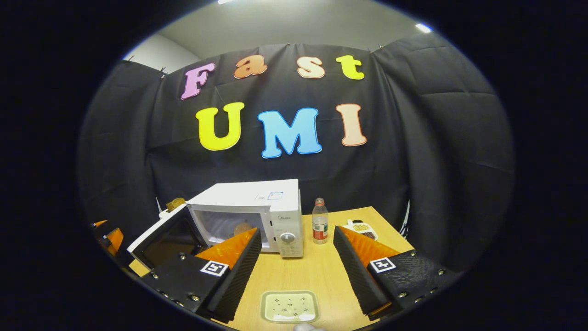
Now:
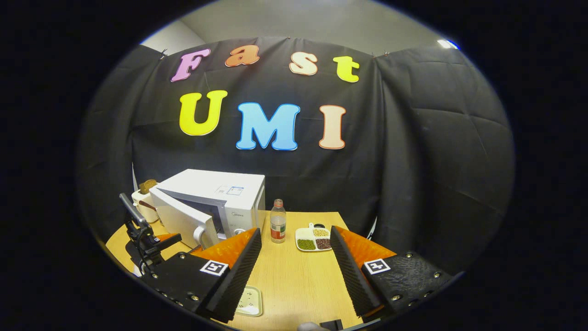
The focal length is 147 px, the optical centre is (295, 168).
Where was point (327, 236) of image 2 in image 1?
[368, 229]
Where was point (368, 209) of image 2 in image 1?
[400, 199]
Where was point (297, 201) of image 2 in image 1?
[330, 201]
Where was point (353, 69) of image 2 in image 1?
[357, 66]
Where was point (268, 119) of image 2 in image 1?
[289, 125]
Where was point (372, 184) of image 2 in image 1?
[398, 174]
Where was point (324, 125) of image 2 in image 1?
[343, 123]
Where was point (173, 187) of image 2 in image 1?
[206, 201]
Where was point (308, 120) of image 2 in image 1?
[327, 121]
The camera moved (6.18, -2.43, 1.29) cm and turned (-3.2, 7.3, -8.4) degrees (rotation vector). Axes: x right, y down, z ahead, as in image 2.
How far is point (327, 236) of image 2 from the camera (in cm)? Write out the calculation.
In image 1: (368, 229)
Lens distortion: too large to triangulate
Depth ≈ 56.2 cm
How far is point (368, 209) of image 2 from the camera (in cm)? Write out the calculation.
In image 1: (400, 199)
Lens distortion: too large to triangulate
Depth ≈ 91.6 cm
